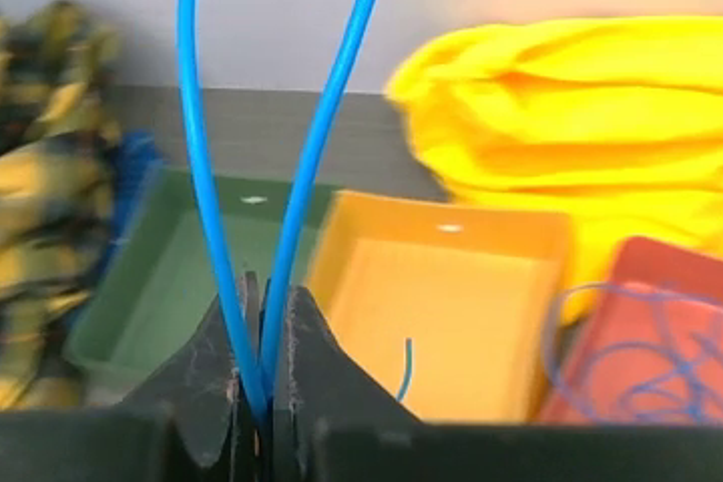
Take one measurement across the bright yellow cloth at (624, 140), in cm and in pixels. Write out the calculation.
Actual size ≈ 15.8 cm
Edges: (604, 21), (641, 233)
Apparent size = √((641 - 604)² + (233 - 21)²) = 215 px
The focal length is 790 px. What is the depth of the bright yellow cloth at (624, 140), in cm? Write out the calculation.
Depth = focal length × actual size / apparent size = 790 × 15.8 / 215 = 58.1 cm
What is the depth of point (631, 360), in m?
0.551
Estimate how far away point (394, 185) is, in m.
0.716
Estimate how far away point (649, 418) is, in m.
0.524
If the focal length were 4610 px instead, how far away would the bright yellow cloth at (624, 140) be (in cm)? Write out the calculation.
Depth = focal length × actual size / apparent size = 4610 × 15.8 / 215 = 338.8 cm
